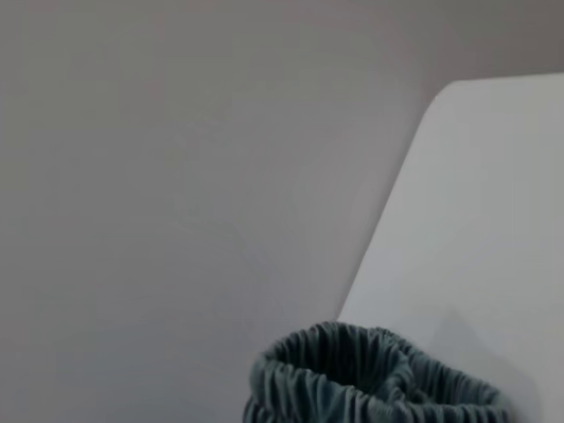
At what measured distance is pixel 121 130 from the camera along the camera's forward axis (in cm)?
35.8

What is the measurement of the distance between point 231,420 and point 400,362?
0.17 metres

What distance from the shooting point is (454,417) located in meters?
0.24

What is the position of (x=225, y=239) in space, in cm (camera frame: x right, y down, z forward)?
(-3.4, 1.7, 39.2)

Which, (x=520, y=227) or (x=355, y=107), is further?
(x=355, y=107)

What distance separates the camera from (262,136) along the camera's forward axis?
15.28 inches

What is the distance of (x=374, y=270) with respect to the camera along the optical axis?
39.9 centimetres

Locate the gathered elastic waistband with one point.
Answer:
(374, 395)

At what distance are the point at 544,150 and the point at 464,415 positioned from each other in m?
0.13

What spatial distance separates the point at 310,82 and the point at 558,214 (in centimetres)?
18.0

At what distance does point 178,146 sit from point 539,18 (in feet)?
0.83

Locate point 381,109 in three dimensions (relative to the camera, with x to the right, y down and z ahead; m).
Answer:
(0.064, -0.066, 0.412)

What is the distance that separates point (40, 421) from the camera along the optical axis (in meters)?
0.38

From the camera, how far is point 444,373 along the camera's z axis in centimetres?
28.6

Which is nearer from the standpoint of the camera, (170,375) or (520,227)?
(520,227)

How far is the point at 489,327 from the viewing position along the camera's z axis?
27.8cm

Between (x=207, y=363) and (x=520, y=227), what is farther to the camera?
(x=207, y=363)

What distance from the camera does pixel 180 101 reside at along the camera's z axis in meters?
0.37
